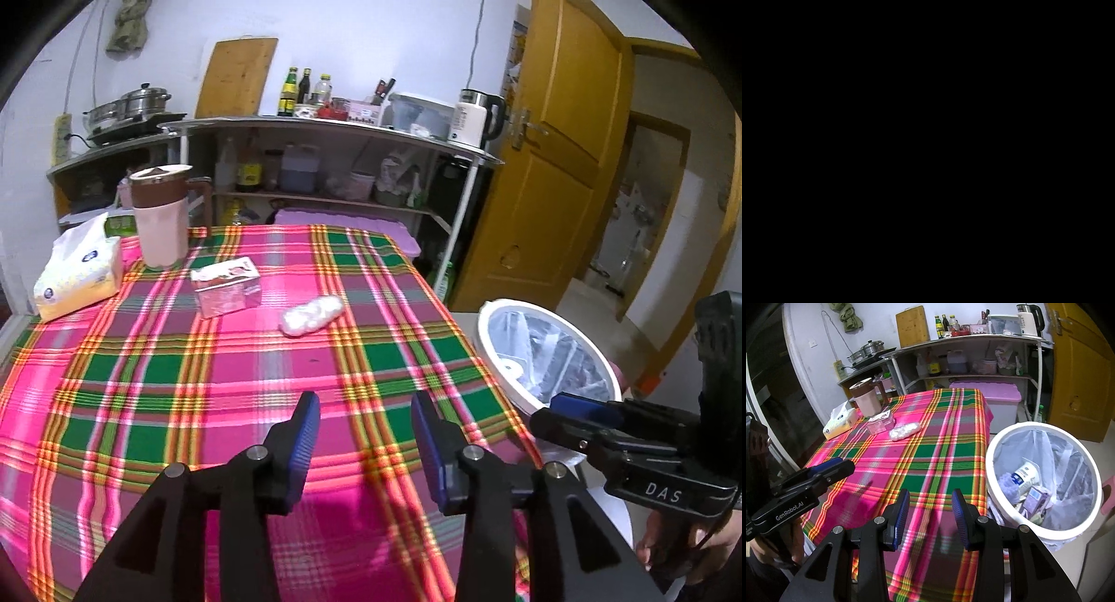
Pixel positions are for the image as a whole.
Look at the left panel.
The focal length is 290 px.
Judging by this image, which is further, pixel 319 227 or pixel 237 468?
pixel 319 227

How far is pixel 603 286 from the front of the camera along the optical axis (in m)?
2.372

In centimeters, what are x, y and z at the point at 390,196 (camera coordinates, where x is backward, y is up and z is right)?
(-114.6, 54.9, 9.7)

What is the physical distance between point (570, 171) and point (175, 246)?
145.5cm

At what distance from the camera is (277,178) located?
106.8 centimetres

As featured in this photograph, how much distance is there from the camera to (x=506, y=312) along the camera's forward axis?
0.396m

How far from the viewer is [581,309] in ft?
5.660

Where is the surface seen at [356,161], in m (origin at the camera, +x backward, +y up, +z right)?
(-1.183, 0.763, -0.054)

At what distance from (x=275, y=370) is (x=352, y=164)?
4.075 feet

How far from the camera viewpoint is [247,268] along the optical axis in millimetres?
285

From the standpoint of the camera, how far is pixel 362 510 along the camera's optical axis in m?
0.153

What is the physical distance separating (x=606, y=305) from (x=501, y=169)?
2.135m

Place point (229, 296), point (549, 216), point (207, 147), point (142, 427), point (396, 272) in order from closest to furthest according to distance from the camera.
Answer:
1. point (142, 427)
2. point (229, 296)
3. point (396, 272)
4. point (207, 147)
5. point (549, 216)

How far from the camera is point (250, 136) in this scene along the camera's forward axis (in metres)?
0.901

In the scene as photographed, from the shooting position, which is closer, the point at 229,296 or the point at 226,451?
the point at 226,451

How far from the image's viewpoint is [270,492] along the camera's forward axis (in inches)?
2.56

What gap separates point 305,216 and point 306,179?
0.167 meters
